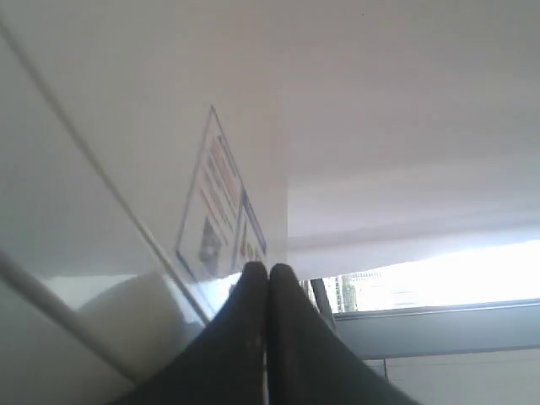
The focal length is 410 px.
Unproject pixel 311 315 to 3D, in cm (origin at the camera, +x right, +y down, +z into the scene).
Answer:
(0.9, 2.7, 8.8)

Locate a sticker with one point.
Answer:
(217, 203)

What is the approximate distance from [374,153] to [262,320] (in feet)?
1.120

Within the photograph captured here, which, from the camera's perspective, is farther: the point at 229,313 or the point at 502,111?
the point at 502,111

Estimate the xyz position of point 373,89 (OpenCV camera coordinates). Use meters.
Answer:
(0.091, -0.085, 0.366)

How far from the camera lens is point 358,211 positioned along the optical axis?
45.5 cm

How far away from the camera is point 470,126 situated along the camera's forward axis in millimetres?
391

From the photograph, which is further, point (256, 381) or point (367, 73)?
point (367, 73)

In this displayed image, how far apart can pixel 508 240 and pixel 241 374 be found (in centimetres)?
49.0

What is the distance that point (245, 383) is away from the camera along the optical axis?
6.3 centimetres

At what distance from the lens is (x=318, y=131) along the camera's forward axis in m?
0.388

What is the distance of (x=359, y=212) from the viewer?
17.95 inches

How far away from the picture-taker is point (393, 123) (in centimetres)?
38.7

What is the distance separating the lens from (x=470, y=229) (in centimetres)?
46.6

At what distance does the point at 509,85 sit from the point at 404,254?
0.215 metres

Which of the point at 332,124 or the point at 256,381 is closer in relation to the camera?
the point at 256,381

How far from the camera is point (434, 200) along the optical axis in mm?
445

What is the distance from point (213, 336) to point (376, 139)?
34.6 cm
